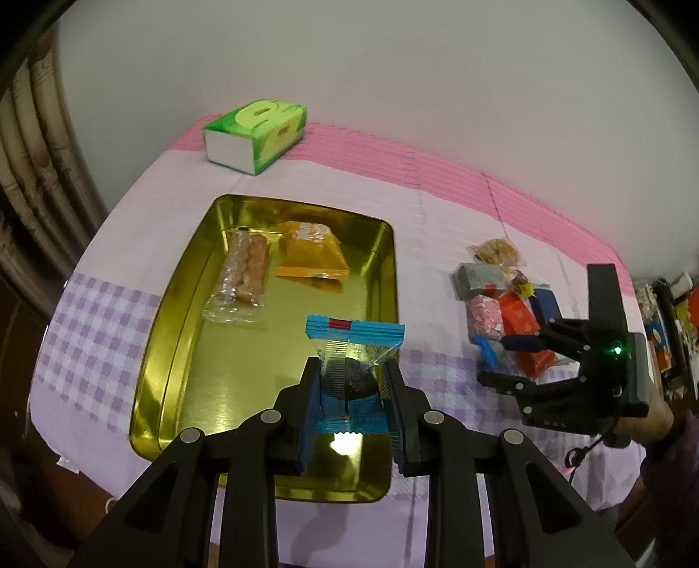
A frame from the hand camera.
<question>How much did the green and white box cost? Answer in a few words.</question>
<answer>Can't tell from the photo.</answer>
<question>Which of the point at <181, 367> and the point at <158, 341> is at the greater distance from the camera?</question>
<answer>The point at <181, 367></answer>
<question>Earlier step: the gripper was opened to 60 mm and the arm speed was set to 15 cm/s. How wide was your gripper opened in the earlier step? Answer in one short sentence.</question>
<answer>The gripper was opened to 60 mm.</answer>
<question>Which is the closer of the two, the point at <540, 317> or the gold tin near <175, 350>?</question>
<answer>The gold tin near <175, 350></answer>
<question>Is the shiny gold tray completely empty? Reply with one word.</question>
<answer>No</answer>
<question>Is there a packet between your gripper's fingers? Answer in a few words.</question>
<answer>Yes, there is.</answer>
